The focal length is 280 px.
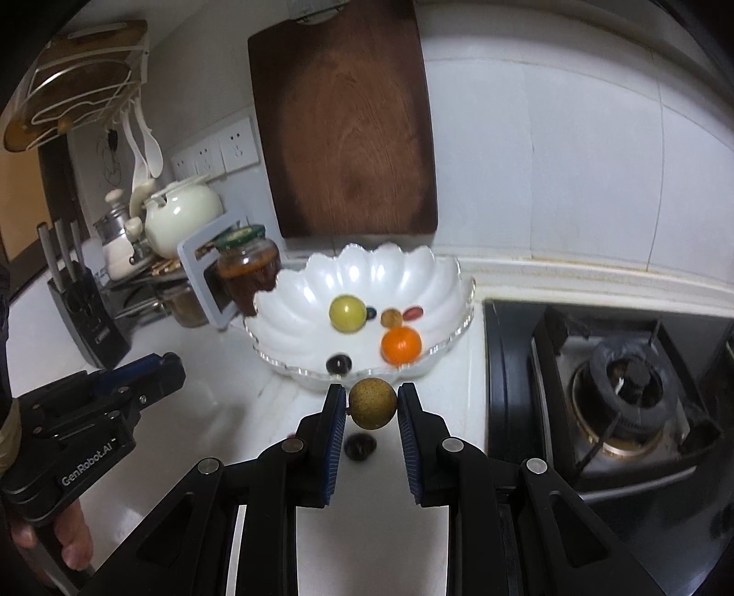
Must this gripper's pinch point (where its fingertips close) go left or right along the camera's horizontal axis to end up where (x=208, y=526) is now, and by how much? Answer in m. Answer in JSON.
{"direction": "left", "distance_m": 0.037}

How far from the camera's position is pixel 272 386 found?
1.066 feet

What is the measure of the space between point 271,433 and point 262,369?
108mm

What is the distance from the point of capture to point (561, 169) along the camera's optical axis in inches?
11.92

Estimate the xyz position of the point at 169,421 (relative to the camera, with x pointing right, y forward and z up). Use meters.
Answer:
(-0.267, 0.287, -0.141)

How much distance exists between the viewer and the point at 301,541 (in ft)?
0.563

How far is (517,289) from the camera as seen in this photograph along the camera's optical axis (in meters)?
0.415

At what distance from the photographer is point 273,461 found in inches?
2.61

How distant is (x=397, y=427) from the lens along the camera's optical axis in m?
0.259

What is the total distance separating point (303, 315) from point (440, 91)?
0.386 m

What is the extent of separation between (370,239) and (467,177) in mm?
190

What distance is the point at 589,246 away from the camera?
35.2 centimetres

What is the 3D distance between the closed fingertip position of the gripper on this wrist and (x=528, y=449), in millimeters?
181

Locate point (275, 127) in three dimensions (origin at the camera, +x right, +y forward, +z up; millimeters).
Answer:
(-148, 354, 294)

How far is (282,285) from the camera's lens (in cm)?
40.7

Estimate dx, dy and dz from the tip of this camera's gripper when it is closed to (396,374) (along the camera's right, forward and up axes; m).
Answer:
(0.021, 0.114, -0.015)

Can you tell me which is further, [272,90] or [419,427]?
[272,90]

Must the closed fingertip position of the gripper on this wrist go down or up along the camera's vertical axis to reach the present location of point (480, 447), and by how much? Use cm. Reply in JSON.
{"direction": "down", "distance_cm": 8.4}

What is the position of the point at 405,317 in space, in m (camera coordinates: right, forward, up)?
(0.046, 0.372, -0.002)

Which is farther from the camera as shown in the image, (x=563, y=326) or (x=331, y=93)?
(x=331, y=93)

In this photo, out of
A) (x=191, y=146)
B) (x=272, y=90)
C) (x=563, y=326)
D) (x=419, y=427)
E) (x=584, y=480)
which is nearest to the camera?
(x=419, y=427)

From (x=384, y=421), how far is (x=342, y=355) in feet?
0.630

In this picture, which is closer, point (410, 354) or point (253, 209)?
point (410, 354)

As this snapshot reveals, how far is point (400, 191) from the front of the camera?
372mm

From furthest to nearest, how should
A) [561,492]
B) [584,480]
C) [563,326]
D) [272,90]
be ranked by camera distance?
[272,90]
[563,326]
[584,480]
[561,492]

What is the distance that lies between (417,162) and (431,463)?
36.8 cm

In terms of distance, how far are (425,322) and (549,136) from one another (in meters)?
0.331
